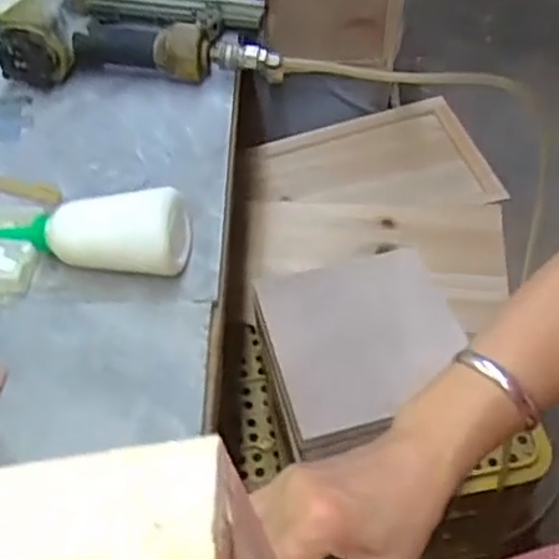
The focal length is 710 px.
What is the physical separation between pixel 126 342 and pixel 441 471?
0.249m

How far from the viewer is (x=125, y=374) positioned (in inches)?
19.92

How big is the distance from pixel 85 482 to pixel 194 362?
11.98 inches

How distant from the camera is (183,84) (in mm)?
684

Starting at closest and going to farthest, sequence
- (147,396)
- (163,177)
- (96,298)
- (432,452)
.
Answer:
(432,452), (147,396), (96,298), (163,177)

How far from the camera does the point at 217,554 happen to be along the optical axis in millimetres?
177

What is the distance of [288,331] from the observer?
0.655 meters

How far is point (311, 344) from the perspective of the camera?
65.4cm

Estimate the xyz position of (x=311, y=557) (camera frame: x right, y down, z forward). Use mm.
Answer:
(17, 143, 361)

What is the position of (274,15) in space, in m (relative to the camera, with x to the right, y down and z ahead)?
(-0.008, -0.409, 1.097)

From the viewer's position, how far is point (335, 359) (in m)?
0.652

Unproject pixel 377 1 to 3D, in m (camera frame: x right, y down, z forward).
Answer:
(0.150, -0.423, 1.076)

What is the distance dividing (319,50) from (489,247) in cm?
43.5

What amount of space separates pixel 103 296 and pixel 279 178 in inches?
24.11

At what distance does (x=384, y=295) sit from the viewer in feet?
2.202

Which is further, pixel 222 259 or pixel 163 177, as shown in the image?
pixel 163 177

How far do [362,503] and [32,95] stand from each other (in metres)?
0.524

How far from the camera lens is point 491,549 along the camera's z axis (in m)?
1.051

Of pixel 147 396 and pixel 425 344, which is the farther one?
pixel 425 344

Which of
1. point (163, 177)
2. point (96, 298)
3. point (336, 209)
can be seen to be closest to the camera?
point (96, 298)

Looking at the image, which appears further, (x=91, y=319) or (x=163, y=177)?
(x=163, y=177)

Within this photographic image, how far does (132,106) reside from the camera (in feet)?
2.197

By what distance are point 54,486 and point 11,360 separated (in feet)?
1.135
